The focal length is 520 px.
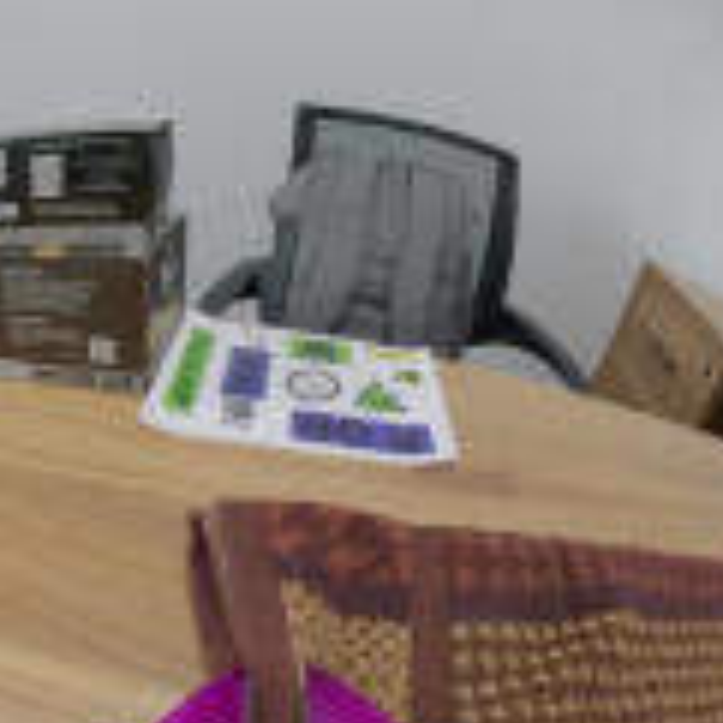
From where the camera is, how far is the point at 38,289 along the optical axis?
0.883 feet

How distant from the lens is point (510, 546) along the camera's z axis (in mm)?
249

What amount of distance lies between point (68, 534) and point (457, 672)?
0.191 metres

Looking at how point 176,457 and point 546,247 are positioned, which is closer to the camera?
point 176,457

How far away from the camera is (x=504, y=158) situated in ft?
2.983

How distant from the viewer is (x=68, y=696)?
5.83 inches

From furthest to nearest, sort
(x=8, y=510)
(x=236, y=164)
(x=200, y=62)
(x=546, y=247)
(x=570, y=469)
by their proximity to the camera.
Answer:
(x=546, y=247)
(x=236, y=164)
(x=200, y=62)
(x=570, y=469)
(x=8, y=510)

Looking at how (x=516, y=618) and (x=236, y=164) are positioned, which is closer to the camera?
(x=516, y=618)

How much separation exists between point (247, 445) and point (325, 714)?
0.665 feet

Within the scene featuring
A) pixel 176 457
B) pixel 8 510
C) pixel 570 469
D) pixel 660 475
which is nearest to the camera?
pixel 8 510

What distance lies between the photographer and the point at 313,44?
3.979 feet

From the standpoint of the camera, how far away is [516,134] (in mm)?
1365

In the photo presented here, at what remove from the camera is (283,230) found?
780 millimetres

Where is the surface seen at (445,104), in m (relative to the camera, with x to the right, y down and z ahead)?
(0.253, -0.727, 1.320)

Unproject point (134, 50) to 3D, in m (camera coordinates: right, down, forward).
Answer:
(-0.563, -0.906, 1.156)

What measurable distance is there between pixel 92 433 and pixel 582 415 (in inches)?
14.53

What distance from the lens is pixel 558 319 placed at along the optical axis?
5.520ft

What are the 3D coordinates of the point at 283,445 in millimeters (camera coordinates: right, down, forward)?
(-45, 49, 302)

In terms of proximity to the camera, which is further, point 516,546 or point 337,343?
point 337,343

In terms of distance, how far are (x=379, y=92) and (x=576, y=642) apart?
1.396 m

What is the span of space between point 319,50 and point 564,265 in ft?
3.170

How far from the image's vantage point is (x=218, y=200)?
1.430m

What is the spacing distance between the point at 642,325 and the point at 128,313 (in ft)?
3.852
